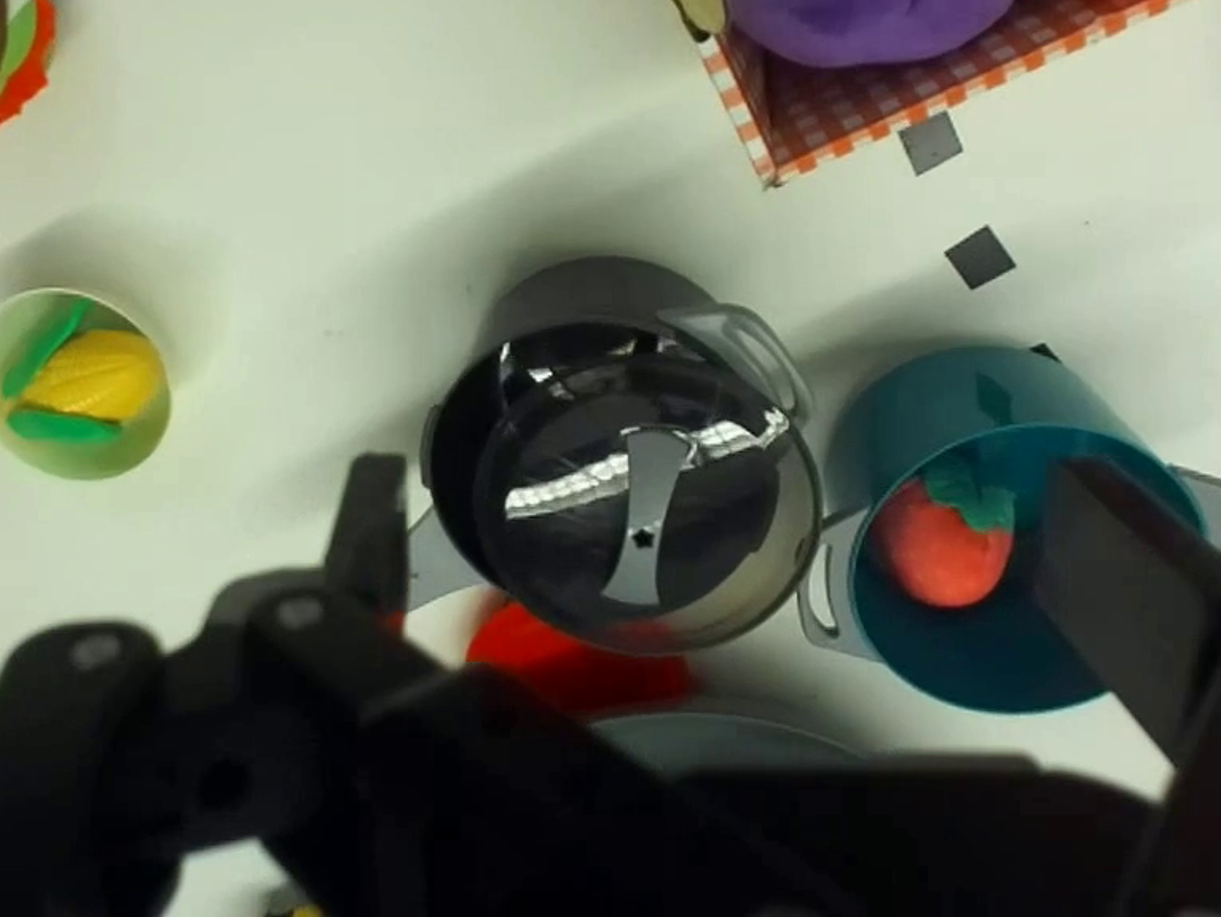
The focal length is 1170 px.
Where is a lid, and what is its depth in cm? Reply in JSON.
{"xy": [644, 496], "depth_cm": 37.2}
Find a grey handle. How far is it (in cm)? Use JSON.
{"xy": [836, 635], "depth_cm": 41.0}
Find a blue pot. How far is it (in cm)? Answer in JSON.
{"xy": [990, 404], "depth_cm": 39.1}
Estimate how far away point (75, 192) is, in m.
0.462
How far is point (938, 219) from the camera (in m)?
0.431
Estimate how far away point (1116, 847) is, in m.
0.086
